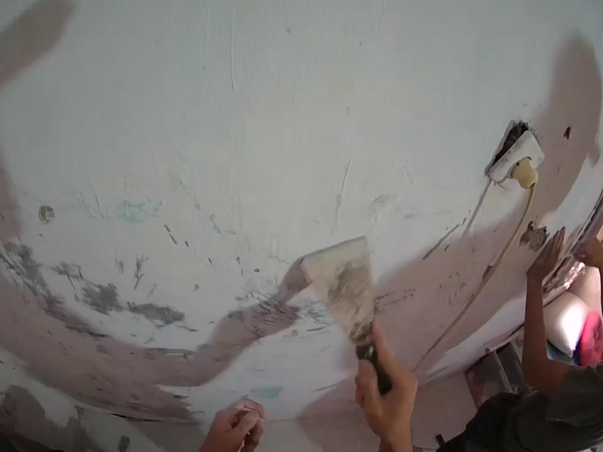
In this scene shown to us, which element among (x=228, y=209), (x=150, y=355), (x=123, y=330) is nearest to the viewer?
(x=228, y=209)

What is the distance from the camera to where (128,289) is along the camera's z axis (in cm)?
28.2

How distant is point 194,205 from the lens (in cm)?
22.9

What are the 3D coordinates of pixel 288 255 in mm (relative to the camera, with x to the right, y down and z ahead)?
(-14, 32, 291)

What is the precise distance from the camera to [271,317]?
37.4cm

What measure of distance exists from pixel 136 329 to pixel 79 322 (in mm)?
114

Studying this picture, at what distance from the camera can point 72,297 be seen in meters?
0.279

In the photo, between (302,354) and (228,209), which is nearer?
(228,209)

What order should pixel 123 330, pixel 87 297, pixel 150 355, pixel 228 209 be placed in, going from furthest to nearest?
pixel 150 355, pixel 123 330, pixel 87 297, pixel 228 209

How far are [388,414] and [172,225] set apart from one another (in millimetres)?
313

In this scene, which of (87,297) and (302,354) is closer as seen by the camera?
(87,297)

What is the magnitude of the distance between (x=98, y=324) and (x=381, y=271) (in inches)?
17.76

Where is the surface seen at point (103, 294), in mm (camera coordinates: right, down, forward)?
(-265, 92, 283)

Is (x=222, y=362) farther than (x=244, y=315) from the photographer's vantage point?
Yes

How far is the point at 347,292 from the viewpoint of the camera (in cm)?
29.1

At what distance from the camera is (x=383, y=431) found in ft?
0.801

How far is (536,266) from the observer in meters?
0.467

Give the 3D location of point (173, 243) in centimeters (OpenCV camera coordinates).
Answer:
(-13.0, 1.8, 25.2)

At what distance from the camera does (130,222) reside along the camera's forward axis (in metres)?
0.220

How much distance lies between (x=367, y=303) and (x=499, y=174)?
0.224 meters

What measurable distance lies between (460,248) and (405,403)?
0.790 feet

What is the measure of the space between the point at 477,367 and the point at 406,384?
65.60 inches

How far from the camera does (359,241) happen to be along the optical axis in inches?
11.56
